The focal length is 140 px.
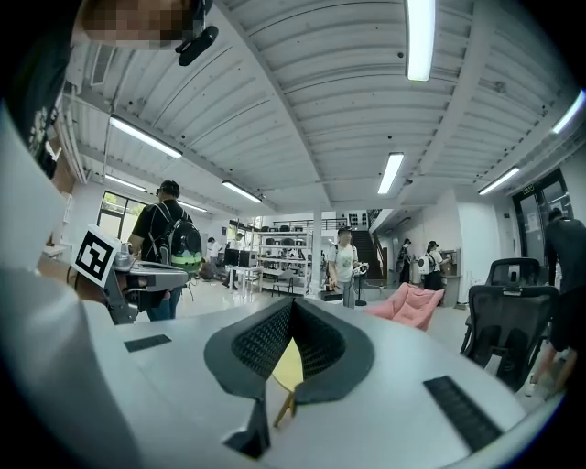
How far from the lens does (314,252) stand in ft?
13.473

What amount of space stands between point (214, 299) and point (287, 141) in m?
3.697

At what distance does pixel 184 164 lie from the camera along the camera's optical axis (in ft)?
7.895

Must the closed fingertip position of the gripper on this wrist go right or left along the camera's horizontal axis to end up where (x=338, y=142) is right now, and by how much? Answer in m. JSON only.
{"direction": "right", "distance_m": 0.696}

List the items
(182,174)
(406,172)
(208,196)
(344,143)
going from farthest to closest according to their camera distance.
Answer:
1. (208,196)
2. (182,174)
3. (406,172)
4. (344,143)

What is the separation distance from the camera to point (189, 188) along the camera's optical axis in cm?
360.5

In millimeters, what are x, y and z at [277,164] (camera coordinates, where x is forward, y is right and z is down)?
(2577, -312, -1294)

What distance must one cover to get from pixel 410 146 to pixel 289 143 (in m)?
1.953

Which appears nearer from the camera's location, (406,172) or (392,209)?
(406,172)

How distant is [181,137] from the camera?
5.496 feet

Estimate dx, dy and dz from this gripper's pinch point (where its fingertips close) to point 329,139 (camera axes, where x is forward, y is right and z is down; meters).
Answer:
(1.743, 0.543, -1.419)

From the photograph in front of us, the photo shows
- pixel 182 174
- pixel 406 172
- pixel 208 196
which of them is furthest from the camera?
pixel 208 196

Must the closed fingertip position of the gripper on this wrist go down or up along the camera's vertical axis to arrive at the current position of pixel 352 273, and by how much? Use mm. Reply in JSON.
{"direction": "down", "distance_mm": 605}

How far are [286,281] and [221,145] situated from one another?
3.530 m

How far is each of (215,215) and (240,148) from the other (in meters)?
3.960

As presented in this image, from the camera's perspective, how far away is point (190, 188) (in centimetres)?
360.1

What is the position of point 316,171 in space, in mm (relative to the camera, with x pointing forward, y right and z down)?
(2426, 416, -1073)

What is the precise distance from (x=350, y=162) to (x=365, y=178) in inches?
18.67

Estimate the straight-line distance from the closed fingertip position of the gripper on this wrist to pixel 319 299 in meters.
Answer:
1.781

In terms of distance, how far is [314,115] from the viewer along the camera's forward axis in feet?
4.791

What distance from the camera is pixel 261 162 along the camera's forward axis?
2527mm

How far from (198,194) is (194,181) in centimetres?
99.8

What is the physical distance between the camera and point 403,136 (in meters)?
1.470

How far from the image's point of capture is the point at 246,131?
174.4 centimetres

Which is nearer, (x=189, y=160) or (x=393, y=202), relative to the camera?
(x=189, y=160)

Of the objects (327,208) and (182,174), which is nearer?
(182,174)

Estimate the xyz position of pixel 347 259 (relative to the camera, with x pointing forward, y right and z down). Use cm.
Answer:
(194.3, 79.2, 43.9)
